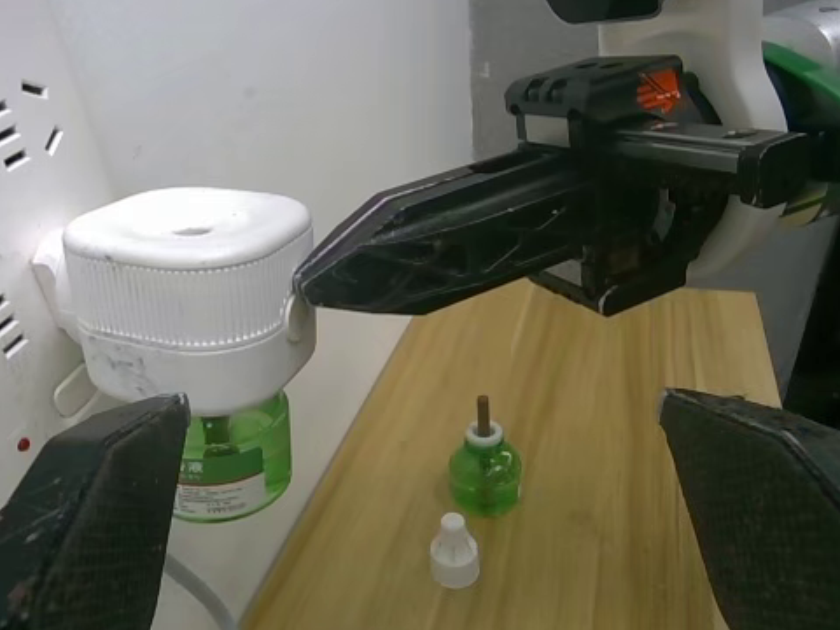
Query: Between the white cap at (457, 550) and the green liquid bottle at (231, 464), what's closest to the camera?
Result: The green liquid bottle.
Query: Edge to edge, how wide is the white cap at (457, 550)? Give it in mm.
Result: 26mm.
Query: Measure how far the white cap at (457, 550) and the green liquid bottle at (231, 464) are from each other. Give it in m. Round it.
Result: 0.22m.
